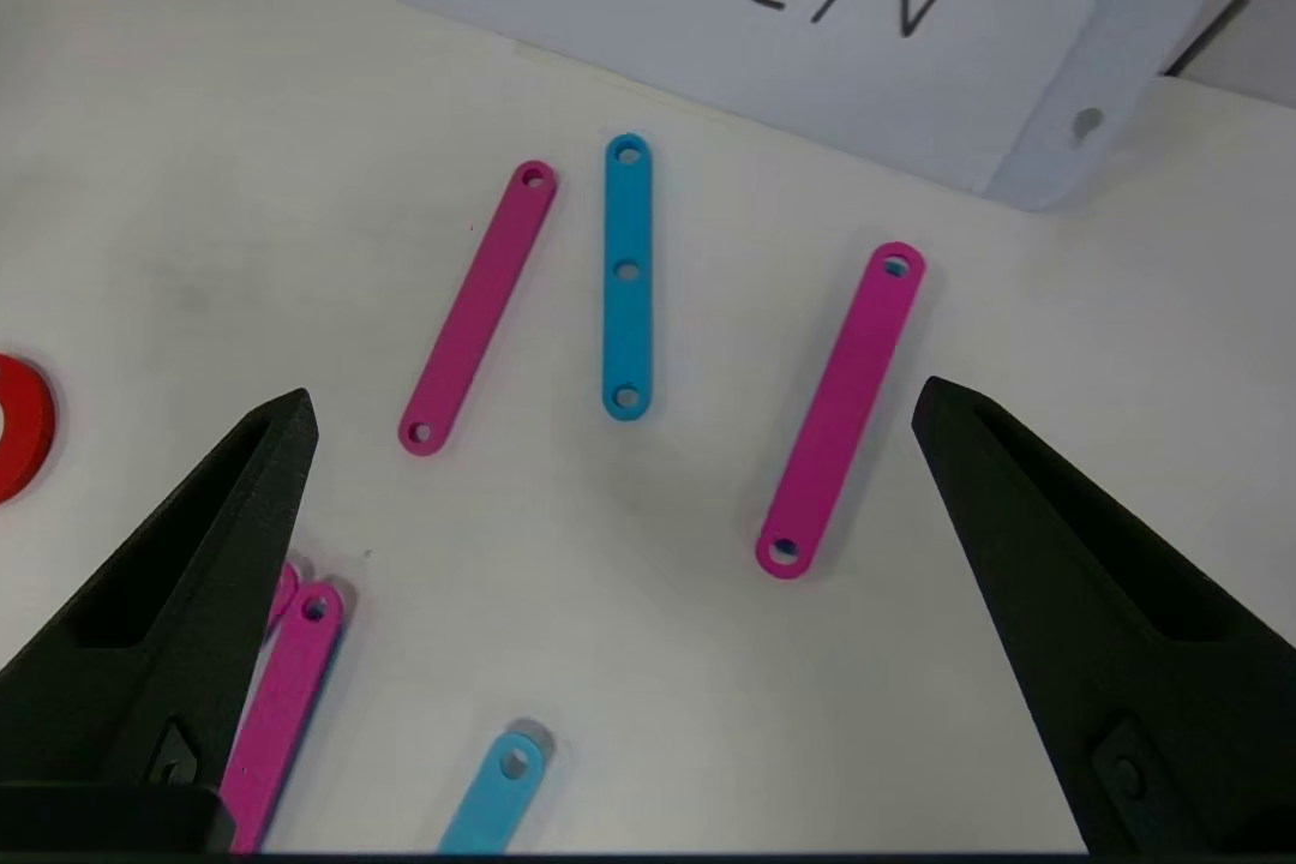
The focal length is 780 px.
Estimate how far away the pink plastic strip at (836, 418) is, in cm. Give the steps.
Actual size ≈ 13.0 cm
Endpoints: (775, 575), (905, 244)
Apparent size = √((905 - 775)² + (575 - 244)²) = 356 px
Distance from the camera = focal length · actual size / apparent size = 780 · 13.0 / 356 = 28.5 cm
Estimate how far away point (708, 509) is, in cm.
28.5
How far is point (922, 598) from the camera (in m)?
0.269
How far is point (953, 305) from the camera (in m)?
0.290
